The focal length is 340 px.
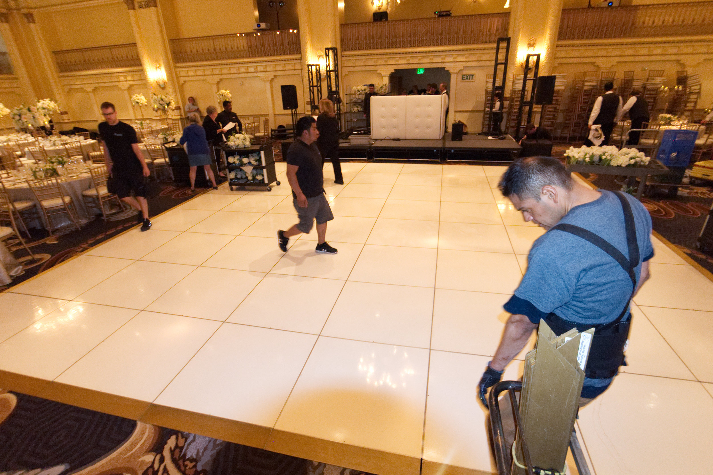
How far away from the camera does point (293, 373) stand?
2.19m

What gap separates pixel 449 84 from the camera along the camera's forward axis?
12523 millimetres

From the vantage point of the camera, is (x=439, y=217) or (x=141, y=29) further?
(x=141, y=29)

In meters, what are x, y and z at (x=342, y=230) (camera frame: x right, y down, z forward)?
(-0.18, -0.09, 4.27)

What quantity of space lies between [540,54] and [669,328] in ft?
25.7

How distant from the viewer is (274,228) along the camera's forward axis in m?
4.43

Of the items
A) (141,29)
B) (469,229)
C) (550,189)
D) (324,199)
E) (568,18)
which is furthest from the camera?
(141,29)

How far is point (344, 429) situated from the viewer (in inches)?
72.0

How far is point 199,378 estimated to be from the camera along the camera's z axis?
2193 mm

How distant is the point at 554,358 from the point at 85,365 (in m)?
2.93

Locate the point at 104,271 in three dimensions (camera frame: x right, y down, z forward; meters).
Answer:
(-2.64, 0.35, 3.53)

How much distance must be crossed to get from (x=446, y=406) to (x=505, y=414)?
904 mm

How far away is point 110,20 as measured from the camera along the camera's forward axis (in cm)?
1366

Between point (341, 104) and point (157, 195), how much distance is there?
25.4 ft

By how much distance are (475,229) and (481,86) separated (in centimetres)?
881

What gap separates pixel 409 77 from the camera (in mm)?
12750

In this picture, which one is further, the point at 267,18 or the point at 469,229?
the point at 267,18

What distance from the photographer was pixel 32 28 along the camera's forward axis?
1334cm

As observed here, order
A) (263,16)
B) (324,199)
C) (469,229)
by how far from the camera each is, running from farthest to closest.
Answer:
(263,16), (469,229), (324,199)

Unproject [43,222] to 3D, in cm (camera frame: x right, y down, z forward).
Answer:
(-446, -21, 480)

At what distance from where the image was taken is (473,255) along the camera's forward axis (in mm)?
3541

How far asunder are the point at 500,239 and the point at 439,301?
1495 mm

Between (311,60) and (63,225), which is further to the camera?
(311,60)
